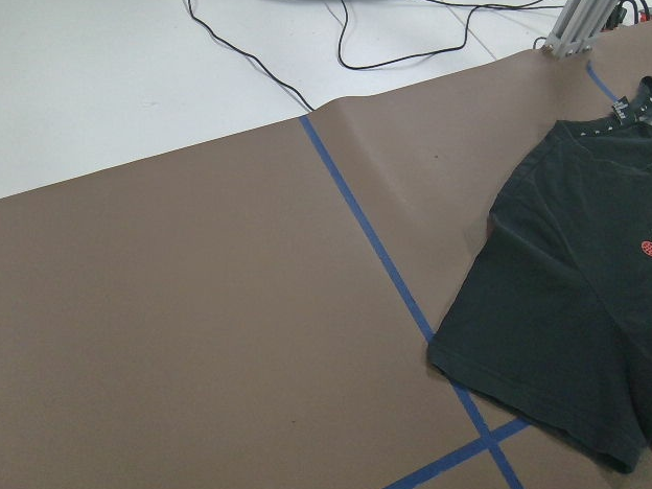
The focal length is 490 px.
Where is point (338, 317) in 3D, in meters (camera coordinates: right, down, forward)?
(0.011, 0.068, 0.452)

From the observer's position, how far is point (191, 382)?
41.3cm

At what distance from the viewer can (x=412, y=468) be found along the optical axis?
38.8cm

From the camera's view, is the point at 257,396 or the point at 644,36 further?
the point at 644,36

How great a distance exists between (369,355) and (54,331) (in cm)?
27.9

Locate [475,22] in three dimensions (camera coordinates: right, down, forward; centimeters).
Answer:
(27.2, -40.3, 88.2)

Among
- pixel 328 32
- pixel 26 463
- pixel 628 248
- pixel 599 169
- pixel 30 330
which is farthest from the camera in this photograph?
pixel 328 32

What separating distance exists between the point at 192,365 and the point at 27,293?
170mm

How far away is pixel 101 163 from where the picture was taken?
2.154ft

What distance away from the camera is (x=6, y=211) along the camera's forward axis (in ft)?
1.599

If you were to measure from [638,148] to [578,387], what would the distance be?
326 mm

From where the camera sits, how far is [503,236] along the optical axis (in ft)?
1.624

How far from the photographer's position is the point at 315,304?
1.501 feet

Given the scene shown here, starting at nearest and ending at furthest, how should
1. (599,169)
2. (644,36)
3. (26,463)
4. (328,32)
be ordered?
1. (26,463)
2. (599,169)
3. (644,36)
4. (328,32)

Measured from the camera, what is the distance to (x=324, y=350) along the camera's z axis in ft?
1.426

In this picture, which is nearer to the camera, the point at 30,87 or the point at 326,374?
the point at 326,374

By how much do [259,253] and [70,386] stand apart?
0.199 meters

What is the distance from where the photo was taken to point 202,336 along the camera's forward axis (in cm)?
43.4

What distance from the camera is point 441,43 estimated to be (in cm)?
84.7

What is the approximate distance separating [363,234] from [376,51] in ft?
1.488

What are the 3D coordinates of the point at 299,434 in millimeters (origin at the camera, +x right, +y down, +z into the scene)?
(-22, 155, 397)

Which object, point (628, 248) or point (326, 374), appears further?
point (628, 248)

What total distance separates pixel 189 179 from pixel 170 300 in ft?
0.465
